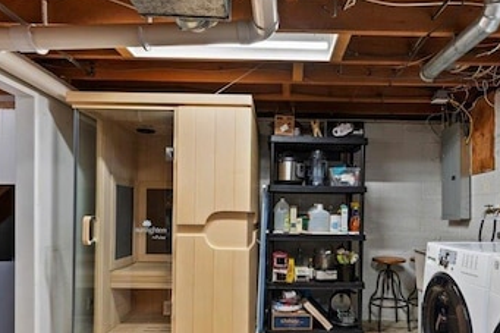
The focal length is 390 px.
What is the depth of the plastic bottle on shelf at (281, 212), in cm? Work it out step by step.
Edges: (281, 197), (281, 233)
Real size ≈ 33.1 cm
Size in the image = 233 − 197 = 36 px
Depth = focal length × real size ÷ size in the image = 390 × 33.1 ÷ 36 = 358.6 cm
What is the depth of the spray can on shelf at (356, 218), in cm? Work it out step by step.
Edges: (356, 199), (354, 233)
Real size ≈ 30.8 cm
Size in the image = √((356 − 354)² + (233 − 199)²) = 34 px
Depth = focal length × real size ÷ size in the image = 390 × 30.8 ÷ 34 = 353.3 cm
